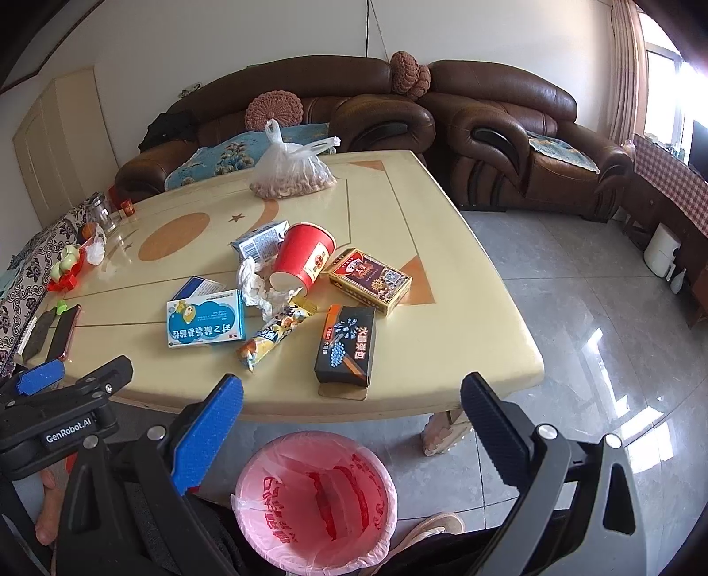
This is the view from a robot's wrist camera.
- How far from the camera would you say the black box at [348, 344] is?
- 26.4 cm
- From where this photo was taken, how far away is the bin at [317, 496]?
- 52.2 cm
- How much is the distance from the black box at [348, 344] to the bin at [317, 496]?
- 50.7 cm
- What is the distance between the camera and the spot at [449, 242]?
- 41.5 cm
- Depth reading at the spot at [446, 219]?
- 46.5 cm
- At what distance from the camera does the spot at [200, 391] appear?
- 26.7 cm
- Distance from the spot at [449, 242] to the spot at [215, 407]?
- 41.2 cm
